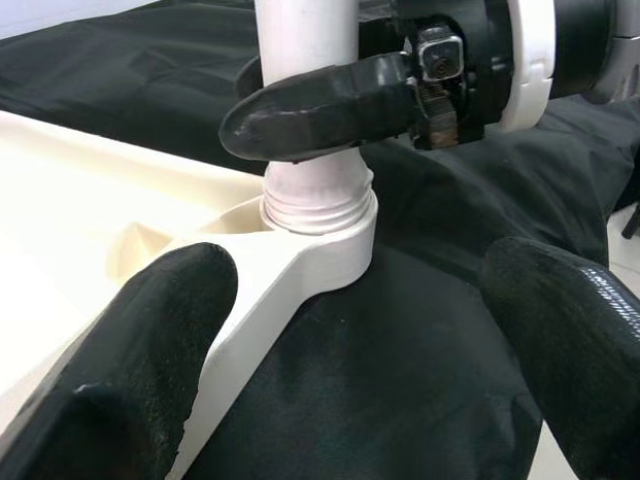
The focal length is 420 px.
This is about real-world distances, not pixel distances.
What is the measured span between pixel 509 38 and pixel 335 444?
13.7cm

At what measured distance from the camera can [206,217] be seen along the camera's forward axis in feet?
0.637

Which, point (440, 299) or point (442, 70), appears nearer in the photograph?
point (442, 70)

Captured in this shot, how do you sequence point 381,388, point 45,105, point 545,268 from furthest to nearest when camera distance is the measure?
point 45,105 > point 381,388 > point 545,268

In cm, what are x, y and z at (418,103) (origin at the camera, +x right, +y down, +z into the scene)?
(2.9, -4.1, 12.4)

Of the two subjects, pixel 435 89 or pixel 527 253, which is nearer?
pixel 527 253

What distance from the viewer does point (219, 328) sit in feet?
0.302

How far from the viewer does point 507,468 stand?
13.5 centimetres

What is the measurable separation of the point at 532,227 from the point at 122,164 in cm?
21.2

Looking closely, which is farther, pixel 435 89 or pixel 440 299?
pixel 440 299

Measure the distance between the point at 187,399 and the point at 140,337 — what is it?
0.064 feet

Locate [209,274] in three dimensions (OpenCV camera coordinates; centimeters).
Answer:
(-2.2, 0.7, 8.4)

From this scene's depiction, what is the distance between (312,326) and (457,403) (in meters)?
0.063

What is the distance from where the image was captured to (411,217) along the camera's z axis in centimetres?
22.2

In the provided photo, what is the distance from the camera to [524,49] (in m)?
0.116

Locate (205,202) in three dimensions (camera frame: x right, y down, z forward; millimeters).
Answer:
(-54, -18, 199)

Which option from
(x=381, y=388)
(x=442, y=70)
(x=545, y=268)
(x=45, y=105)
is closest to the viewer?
(x=545, y=268)

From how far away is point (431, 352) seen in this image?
0.165 m

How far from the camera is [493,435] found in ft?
0.466

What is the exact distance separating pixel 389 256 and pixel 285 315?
0.208ft

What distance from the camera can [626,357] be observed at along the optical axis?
58 mm

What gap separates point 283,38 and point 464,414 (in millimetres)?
144

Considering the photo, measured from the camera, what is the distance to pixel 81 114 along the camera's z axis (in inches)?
11.56
